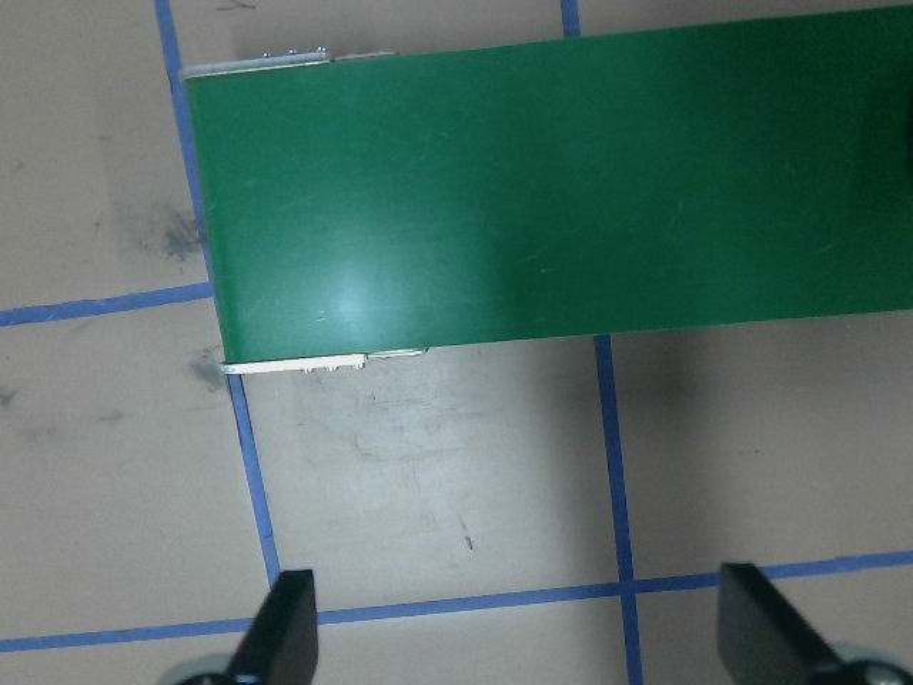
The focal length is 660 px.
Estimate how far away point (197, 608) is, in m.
0.467
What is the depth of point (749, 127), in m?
0.338
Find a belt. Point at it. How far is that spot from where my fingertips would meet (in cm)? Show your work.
Where the fingertips would meet: pixel (511, 581), depth ~ 16.0 cm
Belt: pixel (571, 186), depth ~ 34.3 cm
Ahead = object depth - fingertip depth = 34.3 - 16.0 = 18.3 cm
Right of the fingertips ~ 4.5 cm
Down from the fingertips ~ -13.9 cm
Distance = sqrt(ahead**2 + right**2 + down**2) = sqrt(18.3**2 + 4.5**2 + (-13.9)**2) = 23.4 cm
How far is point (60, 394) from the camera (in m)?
0.446
